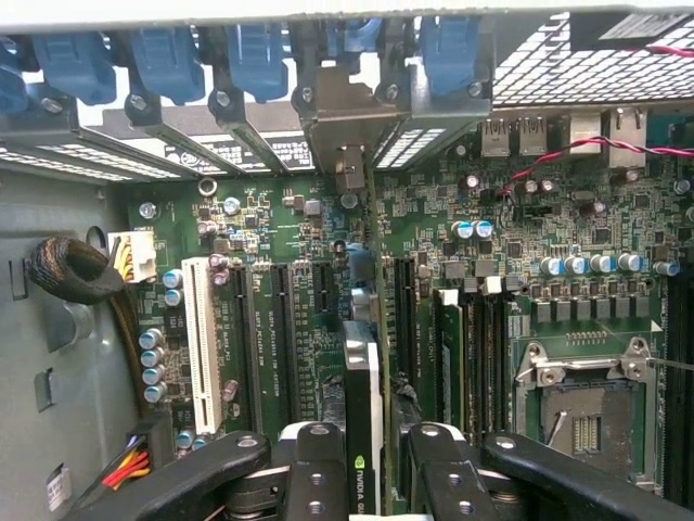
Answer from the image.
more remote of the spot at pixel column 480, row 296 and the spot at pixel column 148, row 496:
spot at pixel column 480, row 296
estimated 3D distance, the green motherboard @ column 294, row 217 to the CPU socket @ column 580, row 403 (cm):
17.9
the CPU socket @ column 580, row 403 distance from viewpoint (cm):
22.4
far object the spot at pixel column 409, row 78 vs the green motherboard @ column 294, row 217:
green motherboard @ column 294, row 217
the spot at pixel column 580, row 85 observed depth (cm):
15.2
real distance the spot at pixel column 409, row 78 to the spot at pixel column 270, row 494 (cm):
9.9
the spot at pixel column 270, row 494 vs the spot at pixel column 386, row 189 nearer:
spot at pixel column 270, row 494
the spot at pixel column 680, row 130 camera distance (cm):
21.0
